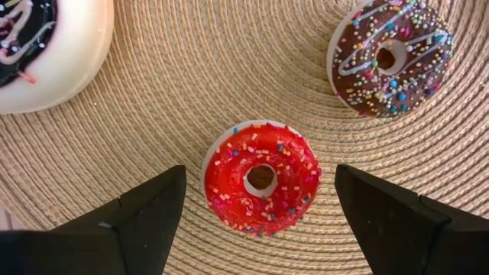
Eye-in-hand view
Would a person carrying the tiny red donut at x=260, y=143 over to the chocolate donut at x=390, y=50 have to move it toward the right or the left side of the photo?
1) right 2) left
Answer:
1
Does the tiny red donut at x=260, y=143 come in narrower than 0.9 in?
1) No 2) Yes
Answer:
1
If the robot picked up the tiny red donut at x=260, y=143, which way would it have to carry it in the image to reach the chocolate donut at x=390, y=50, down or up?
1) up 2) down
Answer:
1
